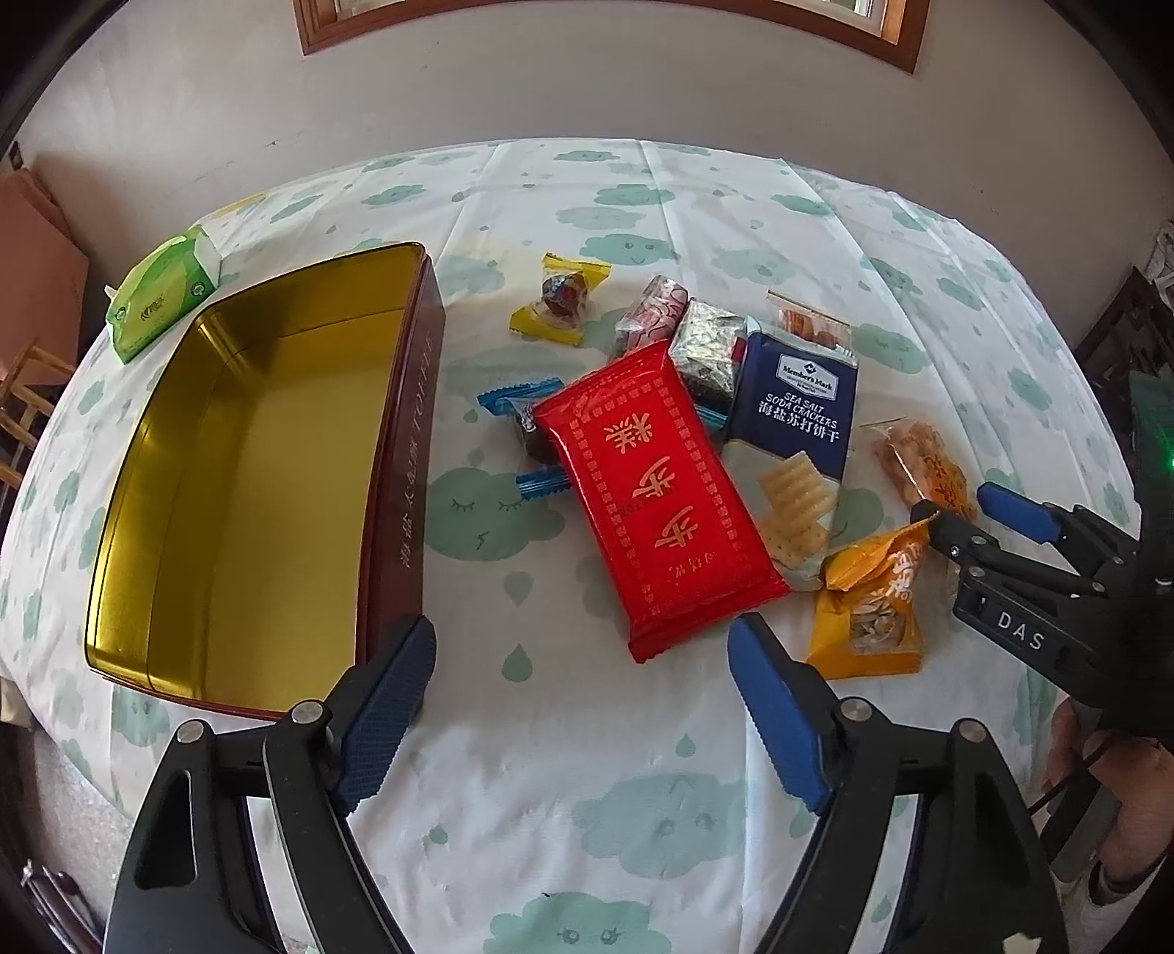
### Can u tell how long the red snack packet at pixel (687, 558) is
4.2 in

